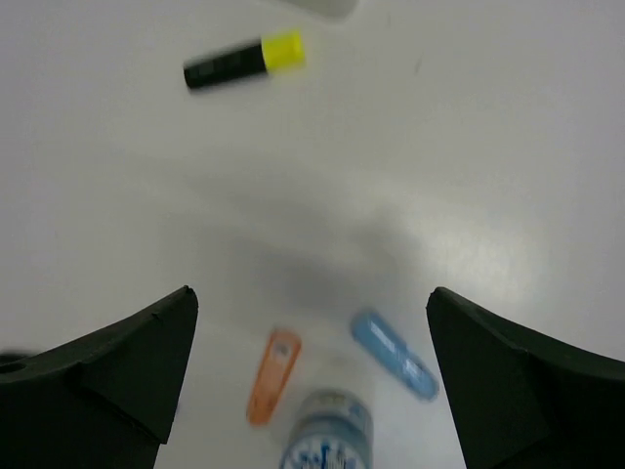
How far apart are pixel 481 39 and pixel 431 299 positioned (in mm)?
252

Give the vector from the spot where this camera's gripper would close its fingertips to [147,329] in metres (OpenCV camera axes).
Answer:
(-0.044, 0.003, -0.045)

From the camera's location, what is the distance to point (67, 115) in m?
0.36

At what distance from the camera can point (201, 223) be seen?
1.111ft

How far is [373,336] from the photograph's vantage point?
30.6cm

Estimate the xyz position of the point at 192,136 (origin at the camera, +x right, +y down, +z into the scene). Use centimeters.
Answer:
(-11.2, -9.1, 33.9)

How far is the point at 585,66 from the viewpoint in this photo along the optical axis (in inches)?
11.43

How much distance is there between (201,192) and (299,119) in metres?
0.11

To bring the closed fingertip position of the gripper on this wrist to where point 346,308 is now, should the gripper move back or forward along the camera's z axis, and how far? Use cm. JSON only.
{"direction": "forward", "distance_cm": 17.2}

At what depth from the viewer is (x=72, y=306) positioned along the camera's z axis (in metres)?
0.36

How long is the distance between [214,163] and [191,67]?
8.3 centimetres

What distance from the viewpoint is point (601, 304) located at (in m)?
0.29

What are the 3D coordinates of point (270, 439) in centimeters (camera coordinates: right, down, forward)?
(-4.2, 17.4, 33.2)

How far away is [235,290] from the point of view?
33.5cm

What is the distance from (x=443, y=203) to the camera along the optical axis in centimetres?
30.8

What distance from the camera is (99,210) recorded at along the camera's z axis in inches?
13.91

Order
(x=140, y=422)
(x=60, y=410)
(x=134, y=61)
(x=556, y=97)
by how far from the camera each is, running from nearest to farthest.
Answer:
(x=60, y=410), (x=140, y=422), (x=556, y=97), (x=134, y=61)

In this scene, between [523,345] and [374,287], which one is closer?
[523,345]

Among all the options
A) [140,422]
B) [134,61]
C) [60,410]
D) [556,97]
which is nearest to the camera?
[60,410]

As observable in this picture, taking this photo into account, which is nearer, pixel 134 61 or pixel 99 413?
pixel 99 413

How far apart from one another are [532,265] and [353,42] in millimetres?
231

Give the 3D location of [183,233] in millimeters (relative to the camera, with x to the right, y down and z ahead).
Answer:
(-121, -5, 341)

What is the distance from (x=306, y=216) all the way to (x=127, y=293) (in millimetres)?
181

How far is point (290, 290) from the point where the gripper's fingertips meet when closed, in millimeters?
182

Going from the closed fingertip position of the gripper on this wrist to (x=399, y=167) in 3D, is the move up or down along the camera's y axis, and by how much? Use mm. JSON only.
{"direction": "up", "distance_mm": 80}

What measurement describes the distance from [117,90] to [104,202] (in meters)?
0.10
